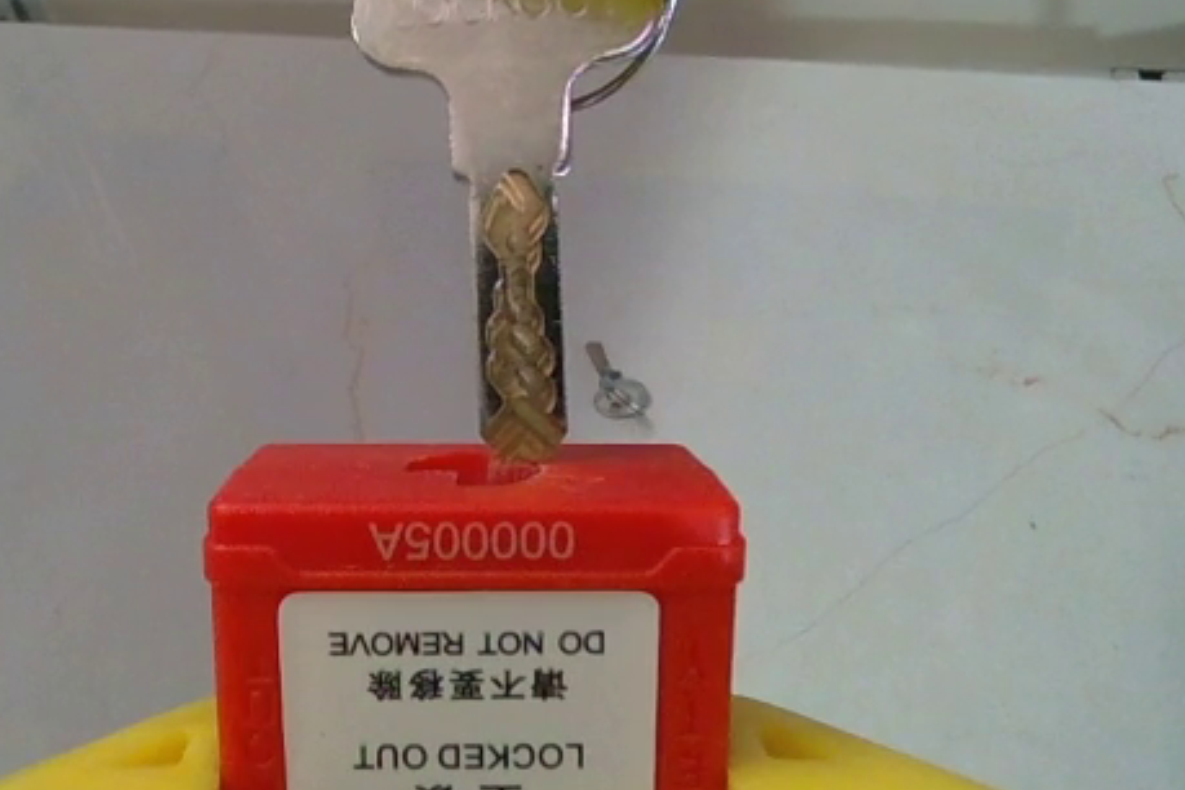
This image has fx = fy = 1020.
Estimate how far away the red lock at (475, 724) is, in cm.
7.3
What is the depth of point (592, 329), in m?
0.337
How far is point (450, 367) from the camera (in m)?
0.333
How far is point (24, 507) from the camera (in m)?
0.315
